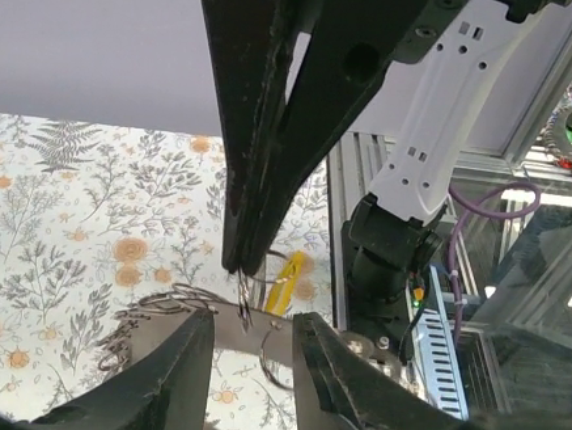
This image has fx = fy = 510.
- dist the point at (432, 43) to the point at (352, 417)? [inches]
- Approximately 4.5 inches.
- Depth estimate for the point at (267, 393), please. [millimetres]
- Close to 490 millimetres.
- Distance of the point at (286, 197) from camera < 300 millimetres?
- yep
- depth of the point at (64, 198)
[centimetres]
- 64.8 centimetres.
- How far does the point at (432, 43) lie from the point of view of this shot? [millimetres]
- Depth: 150 millimetres.
